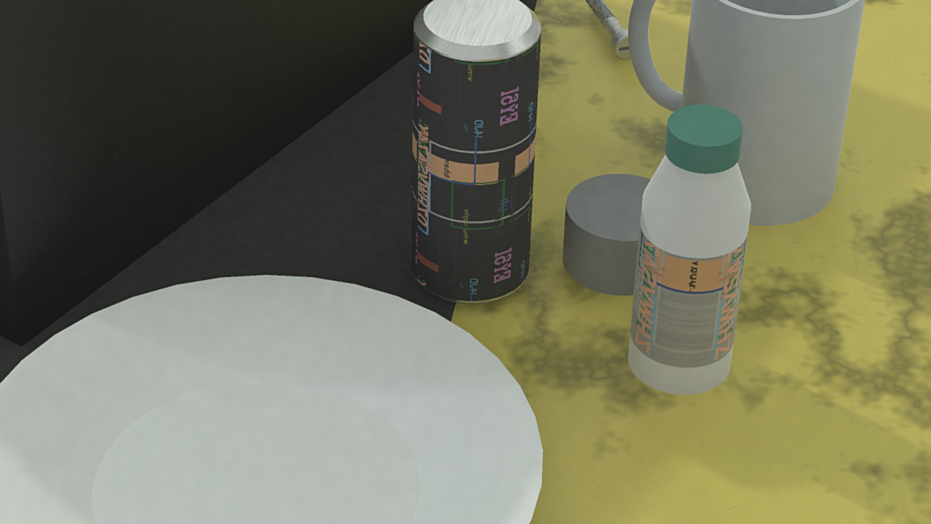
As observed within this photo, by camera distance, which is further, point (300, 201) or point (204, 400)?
point (300, 201)

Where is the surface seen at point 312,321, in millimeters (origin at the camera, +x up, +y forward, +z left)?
(-25, 892, 65)

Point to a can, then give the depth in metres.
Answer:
(473, 147), 0.871 metres

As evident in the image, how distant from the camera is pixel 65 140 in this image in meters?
0.872

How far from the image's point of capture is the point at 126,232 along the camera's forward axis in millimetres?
933

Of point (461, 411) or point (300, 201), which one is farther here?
point (300, 201)

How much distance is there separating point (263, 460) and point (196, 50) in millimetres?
200

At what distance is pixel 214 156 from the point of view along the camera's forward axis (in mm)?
971

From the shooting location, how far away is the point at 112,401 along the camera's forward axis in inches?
33.77

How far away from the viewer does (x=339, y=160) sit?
1014mm

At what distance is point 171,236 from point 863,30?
1.321ft

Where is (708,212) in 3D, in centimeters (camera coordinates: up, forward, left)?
(2.0, 83.0, -9.7)

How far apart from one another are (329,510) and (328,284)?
0.399 ft

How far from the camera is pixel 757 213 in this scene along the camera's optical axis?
3.208 feet

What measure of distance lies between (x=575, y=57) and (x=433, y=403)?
11.77 inches

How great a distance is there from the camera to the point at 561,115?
1053mm

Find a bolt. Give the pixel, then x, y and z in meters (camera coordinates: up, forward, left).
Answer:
[612,28], at (0.123, 1.101, -0.077)

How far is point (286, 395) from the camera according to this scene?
87.0cm

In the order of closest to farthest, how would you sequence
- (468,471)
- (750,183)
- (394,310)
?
(468,471) < (394,310) < (750,183)
